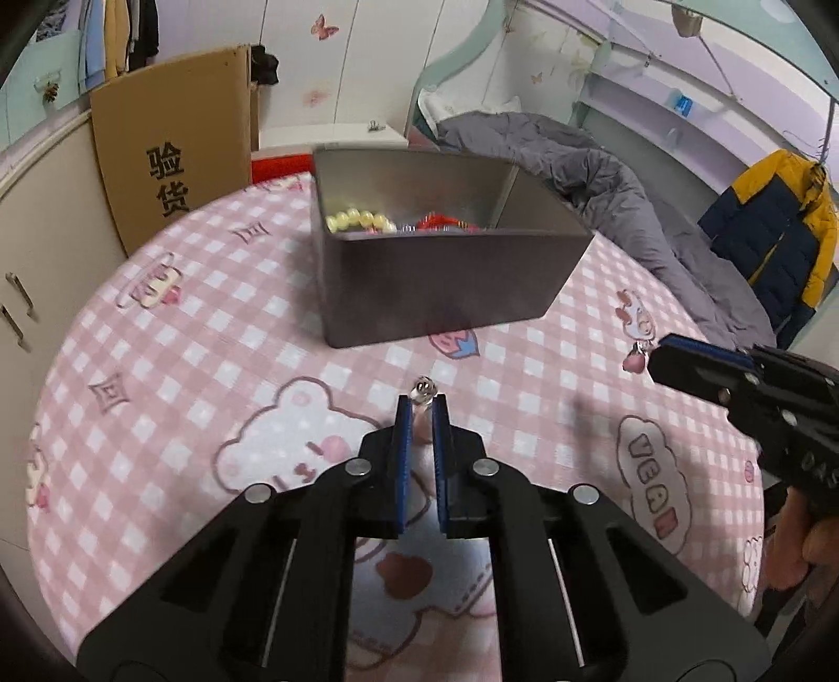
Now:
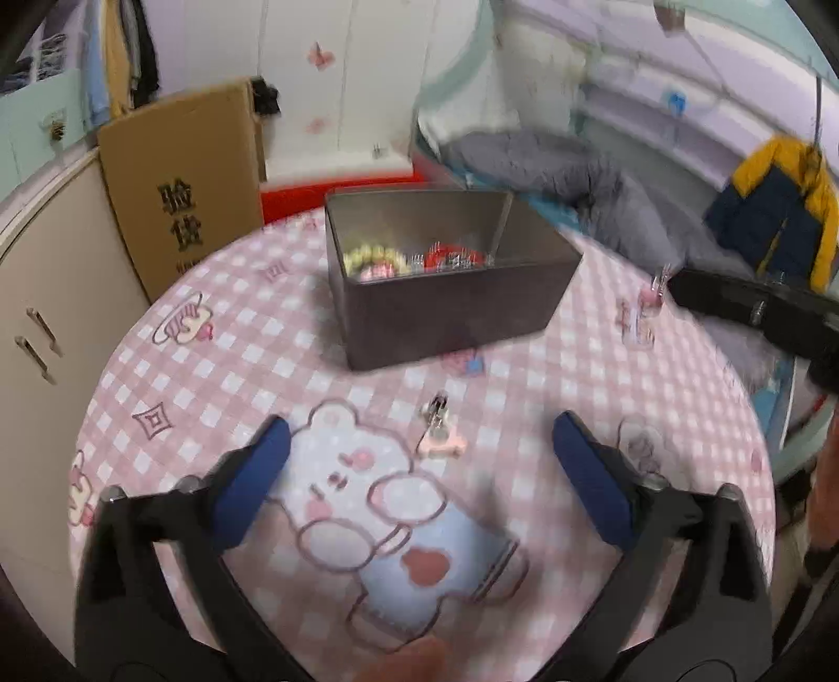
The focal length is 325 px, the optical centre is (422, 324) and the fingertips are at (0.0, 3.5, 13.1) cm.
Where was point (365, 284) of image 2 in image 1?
[351, 240]
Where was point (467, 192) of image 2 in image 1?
[469, 157]
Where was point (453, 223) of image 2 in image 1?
[450, 192]
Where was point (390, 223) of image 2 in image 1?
[382, 189]
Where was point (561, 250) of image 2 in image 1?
[569, 224]
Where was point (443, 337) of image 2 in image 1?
[433, 312]
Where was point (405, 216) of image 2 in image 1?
[399, 180]
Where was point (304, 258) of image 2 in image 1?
[286, 220]
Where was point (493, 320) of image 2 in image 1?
[490, 297]
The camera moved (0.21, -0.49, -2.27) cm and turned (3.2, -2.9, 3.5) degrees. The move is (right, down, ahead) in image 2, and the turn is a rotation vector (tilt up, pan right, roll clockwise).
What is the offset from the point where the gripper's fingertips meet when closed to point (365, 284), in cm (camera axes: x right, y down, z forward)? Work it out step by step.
Match in image 1: (351, 240)
Lens distortion: too large to triangulate
Estimated depth ≈ 13.3 cm
Right of the camera = (x − centre x) × depth ÷ focal length = (365 − 422) × 13.3 ÷ 325 = -2.3 cm
Down from the camera = (y − centre y) × depth ÷ focal length = (284 − 324) × 13.3 ÷ 325 = -1.6 cm
From the fingertips = (right, down, depth) − fingertips = (-2.3, -1.6, 13.3) − (0.0, 3.5, 13.1) = (-2.3, -5.1, 0.2) cm
Would the fingertips close on that exact spot? no
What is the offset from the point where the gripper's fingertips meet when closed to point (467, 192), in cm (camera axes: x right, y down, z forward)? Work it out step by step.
Match in image 1: (469, 157)
Lens distortion: too large to triangulate
Estimated depth ≈ 22.3 cm
Right of the camera ≈ 3.3 cm
Down from the camera ≈ -9.7 cm
From the fingertips = (right, down, depth) − fingertips = (3.3, -9.7, 22.3) − (0.0, 3.5, 13.1) = (3.3, -13.2, 9.2) cm
Would the fingertips close on that exact spot? no
